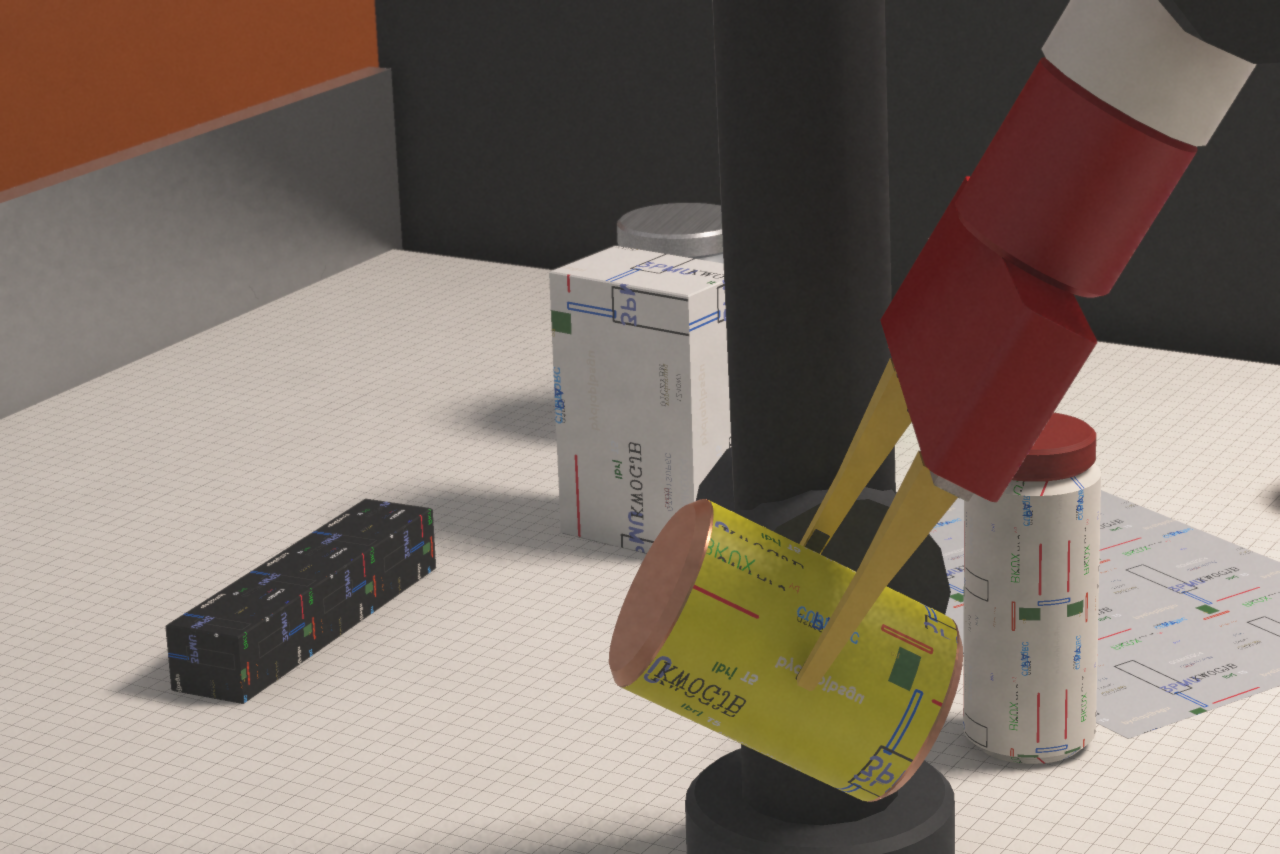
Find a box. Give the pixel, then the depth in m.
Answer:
[299, 600], 1.424 m

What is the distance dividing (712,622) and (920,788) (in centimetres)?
24.1

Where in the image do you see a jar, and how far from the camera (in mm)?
(1035, 603), 1267 mm

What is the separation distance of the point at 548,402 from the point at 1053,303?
2.922 feet

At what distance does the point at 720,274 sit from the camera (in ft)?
5.003

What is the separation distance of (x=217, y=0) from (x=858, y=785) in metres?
4.047

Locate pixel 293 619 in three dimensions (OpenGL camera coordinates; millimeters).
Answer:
(-172, -95, -1421)

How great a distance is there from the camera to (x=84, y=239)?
1.858 m

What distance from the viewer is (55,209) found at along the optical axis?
1.830 metres

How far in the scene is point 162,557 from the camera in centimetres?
157.8

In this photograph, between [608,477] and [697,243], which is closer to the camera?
[608,477]

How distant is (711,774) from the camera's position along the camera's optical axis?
122.1 cm

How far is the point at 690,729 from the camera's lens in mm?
1346

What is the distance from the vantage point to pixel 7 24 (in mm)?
5040

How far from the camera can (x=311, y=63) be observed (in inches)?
192.38

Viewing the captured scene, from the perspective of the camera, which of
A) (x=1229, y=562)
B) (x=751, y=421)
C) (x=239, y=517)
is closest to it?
(x=751, y=421)

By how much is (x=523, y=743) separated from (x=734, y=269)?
319 mm

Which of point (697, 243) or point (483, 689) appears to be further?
point (697, 243)

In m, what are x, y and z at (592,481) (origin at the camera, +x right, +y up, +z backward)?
(-0.026, -0.030, -1.566)
